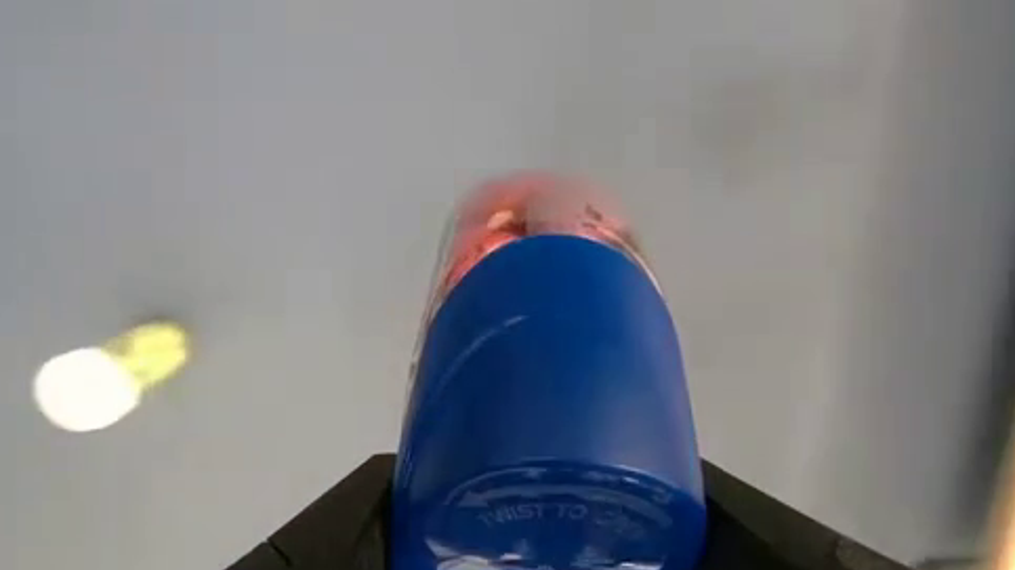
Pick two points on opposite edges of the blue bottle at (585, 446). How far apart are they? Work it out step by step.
Actual span ≈ 3.6 cm
Opposite edges: (400, 446), (694, 446)
Span in the image = 694 − 400 = 294 px
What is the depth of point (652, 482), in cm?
7.5
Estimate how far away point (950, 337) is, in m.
0.285
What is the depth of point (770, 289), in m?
0.278
